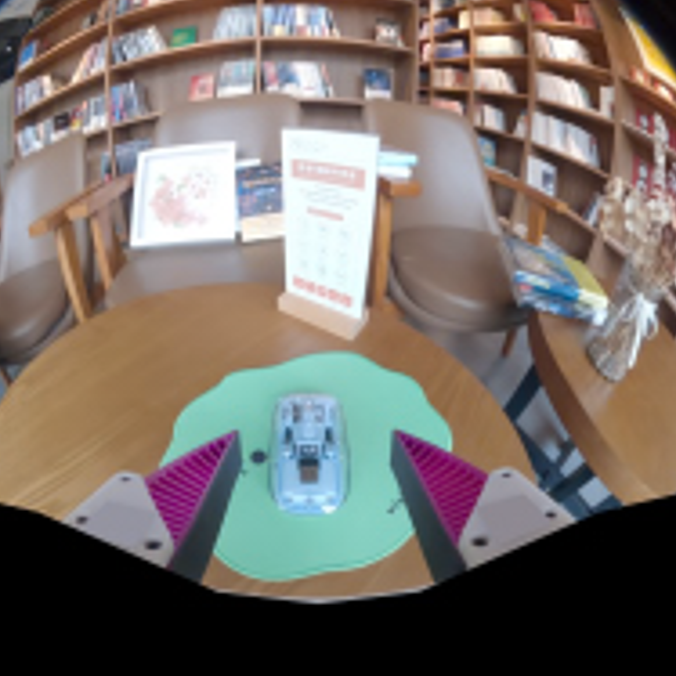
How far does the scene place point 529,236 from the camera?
89.3cm

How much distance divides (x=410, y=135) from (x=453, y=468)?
0.997 metres

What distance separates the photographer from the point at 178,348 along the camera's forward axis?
1.067ft

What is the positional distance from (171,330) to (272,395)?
0.162 m

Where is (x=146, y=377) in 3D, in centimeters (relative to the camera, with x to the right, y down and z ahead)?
(-20.0, 4.5, 28.8)

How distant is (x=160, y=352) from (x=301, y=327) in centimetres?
16.8

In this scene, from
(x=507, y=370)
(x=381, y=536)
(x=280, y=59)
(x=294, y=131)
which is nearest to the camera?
(x=381, y=536)

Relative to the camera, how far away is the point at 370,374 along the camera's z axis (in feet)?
1.051

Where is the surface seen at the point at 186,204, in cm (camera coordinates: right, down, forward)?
(-40.0, -35.1, 71.6)

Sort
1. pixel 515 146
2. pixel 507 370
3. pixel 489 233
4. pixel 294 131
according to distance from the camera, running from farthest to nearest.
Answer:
pixel 515 146, pixel 507 370, pixel 489 233, pixel 294 131

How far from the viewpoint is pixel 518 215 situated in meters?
2.059

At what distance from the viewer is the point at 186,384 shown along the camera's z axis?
0.289 m

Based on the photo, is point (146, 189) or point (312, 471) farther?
point (146, 189)

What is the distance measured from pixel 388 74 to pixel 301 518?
2093mm

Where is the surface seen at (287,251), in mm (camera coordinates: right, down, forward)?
(-58, -101, 355)

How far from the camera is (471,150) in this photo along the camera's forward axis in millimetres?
891

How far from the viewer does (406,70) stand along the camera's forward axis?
4.417 feet

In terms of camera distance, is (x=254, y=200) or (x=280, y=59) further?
(x=280, y=59)

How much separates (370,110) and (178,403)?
93.2cm

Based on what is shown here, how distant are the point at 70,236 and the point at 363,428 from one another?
0.786 meters

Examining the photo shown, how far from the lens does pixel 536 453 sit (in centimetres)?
70.9

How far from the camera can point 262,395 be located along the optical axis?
0.289 metres

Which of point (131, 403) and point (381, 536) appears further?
point (131, 403)
